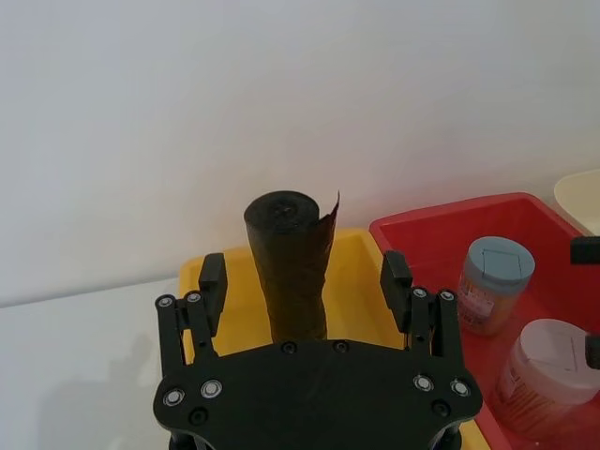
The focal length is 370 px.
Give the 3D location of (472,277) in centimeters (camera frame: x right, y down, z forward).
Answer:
(14.8, 4.4, 31.3)

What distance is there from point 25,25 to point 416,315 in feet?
1.00

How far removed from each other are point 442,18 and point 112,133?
0.29 metres

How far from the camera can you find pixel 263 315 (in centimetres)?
37.8

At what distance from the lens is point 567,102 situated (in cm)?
38.8

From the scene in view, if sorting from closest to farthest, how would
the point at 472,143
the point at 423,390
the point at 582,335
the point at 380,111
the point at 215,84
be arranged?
the point at 423,390, the point at 582,335, the point at 215,84, the point at 380,111, the point at 472,143

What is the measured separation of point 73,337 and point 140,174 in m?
0.18

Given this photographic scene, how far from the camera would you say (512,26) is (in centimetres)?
32.5

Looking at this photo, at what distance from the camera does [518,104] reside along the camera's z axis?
37.7 centimetres

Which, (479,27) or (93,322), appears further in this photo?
(93,322)

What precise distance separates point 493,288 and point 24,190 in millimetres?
412

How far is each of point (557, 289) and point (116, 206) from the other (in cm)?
44.9

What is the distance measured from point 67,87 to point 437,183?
363 mm

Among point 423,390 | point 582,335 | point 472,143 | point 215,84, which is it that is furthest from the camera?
point 472,143

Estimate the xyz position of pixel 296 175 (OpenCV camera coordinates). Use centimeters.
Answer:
(-0.2, -5.1, 36.9)

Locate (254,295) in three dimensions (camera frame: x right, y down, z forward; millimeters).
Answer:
(-46, 71, 381)

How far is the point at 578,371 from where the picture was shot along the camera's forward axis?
0.744ft

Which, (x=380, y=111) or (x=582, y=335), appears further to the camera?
(x=380, y=111)

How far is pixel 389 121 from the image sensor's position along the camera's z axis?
0.36 m

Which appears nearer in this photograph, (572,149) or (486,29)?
(486,29)

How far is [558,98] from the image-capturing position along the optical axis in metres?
0.38

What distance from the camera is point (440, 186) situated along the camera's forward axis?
0.42 m

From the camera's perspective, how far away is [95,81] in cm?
27.8
